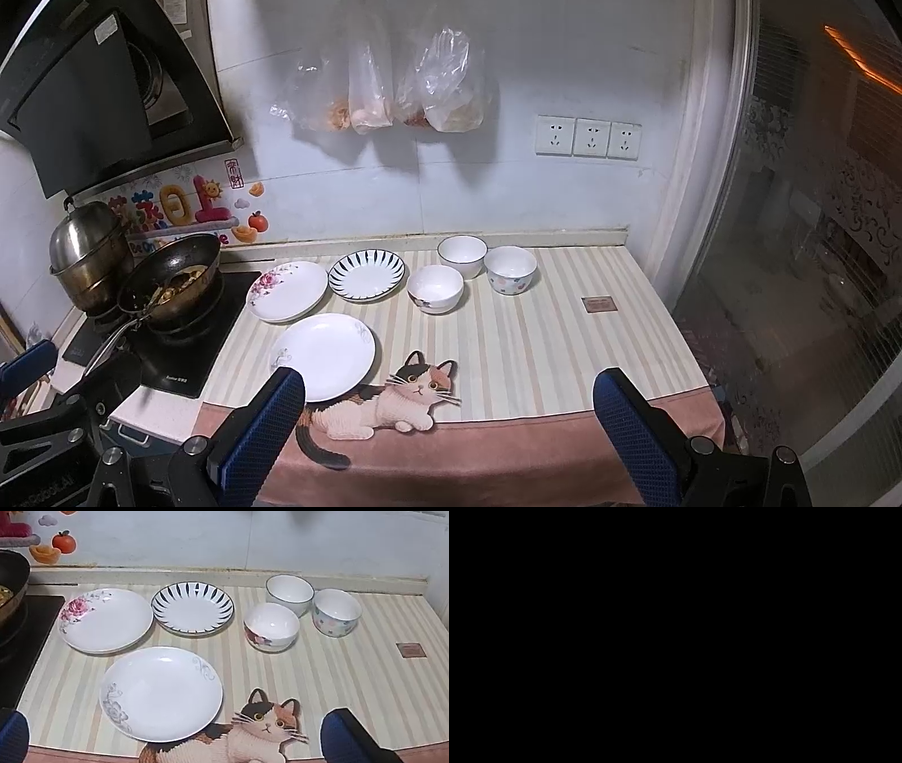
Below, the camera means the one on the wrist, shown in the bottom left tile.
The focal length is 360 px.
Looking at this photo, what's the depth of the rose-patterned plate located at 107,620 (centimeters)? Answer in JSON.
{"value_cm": 83.3}
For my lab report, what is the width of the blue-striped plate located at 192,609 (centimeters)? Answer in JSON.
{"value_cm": 19.7}
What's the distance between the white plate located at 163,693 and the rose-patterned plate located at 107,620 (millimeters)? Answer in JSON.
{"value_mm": 257}
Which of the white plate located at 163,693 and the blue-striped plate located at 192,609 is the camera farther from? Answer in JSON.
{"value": "blue-striped plate"}
